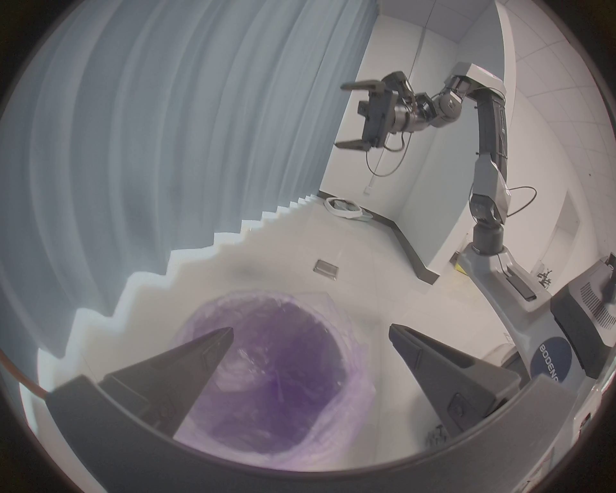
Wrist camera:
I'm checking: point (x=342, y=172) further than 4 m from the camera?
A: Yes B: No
B: No
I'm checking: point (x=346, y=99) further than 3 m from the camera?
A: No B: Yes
A: No
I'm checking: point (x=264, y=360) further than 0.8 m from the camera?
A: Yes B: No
B: No
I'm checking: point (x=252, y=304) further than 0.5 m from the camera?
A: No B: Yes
A: No
